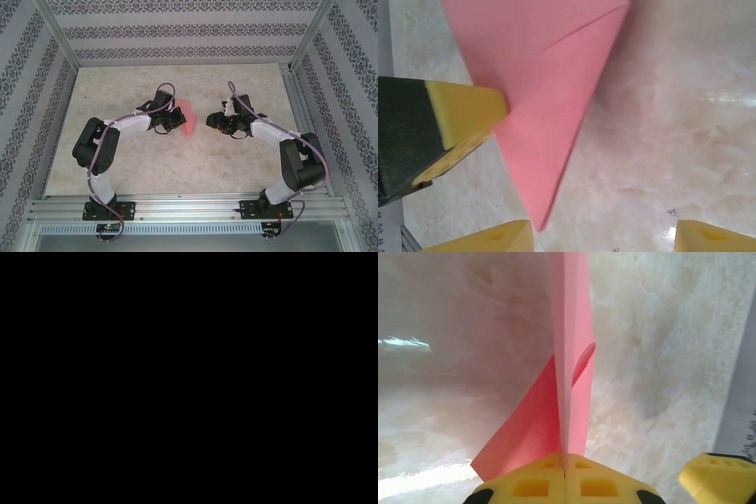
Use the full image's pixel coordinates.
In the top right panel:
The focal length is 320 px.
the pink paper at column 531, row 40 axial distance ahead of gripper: 98 mm
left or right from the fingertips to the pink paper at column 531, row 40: left
